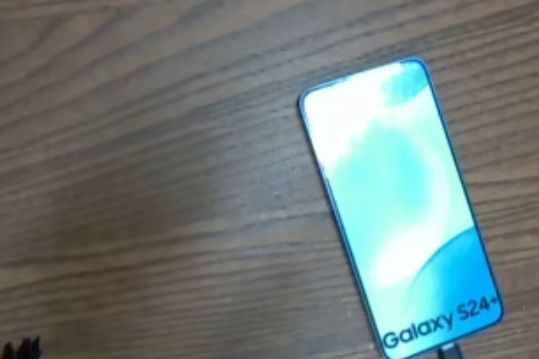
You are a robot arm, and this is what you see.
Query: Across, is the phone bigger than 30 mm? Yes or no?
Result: Yes.
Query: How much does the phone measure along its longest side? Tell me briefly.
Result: The longest side of the phone is approximately 157 mm.
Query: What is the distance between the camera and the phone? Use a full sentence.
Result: By my estimate, the phone is 315 mm from the camera.
